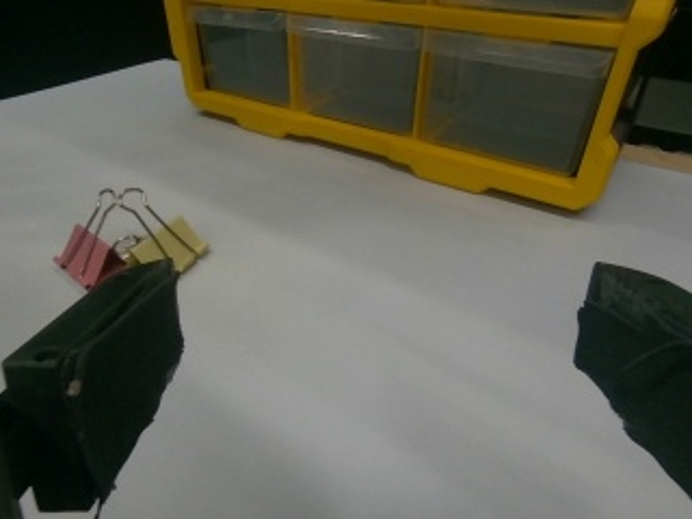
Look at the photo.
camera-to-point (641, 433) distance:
8 cm.
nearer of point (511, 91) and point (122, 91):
Point (511, 91).
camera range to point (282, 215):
32 cm.
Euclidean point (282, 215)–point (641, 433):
27 cm.
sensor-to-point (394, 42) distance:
33 cm.
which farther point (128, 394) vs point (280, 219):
Point (280, 219).
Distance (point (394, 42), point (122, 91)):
36 cm.
